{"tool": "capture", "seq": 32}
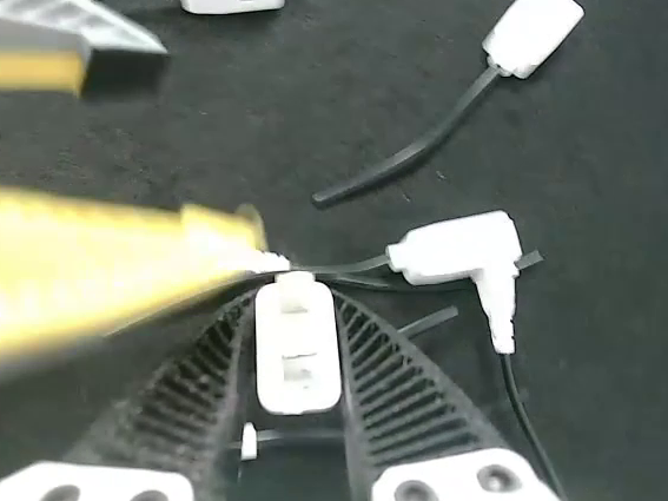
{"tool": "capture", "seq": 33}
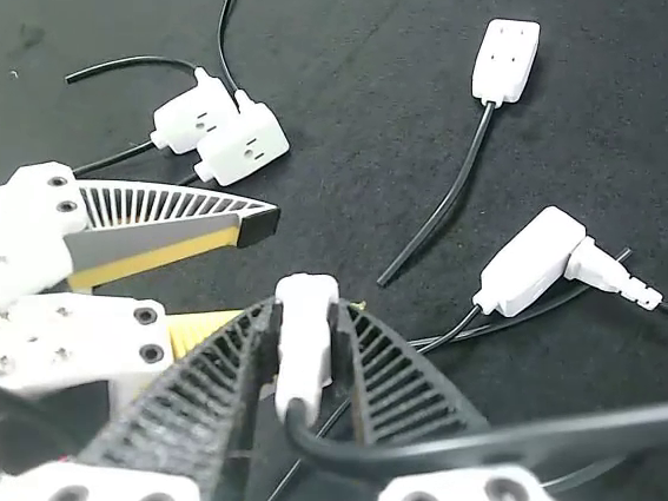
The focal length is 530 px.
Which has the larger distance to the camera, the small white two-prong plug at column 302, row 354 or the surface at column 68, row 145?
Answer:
The surface at column 68, row 145.
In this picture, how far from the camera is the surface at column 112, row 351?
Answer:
~115 mm.
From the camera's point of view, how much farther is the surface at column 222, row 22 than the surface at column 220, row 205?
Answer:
~195 mm.
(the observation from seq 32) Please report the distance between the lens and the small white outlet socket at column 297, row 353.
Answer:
~114 mm.
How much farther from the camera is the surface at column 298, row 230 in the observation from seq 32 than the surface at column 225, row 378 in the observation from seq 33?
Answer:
159 mm.
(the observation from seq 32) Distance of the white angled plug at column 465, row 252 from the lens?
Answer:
~239 mm.
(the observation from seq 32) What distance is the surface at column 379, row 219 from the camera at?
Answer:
~264 mm.
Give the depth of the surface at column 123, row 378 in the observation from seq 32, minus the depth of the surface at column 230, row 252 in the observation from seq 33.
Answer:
-66 mm.
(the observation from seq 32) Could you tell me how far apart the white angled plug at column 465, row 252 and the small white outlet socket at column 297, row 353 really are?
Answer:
~143 mm.
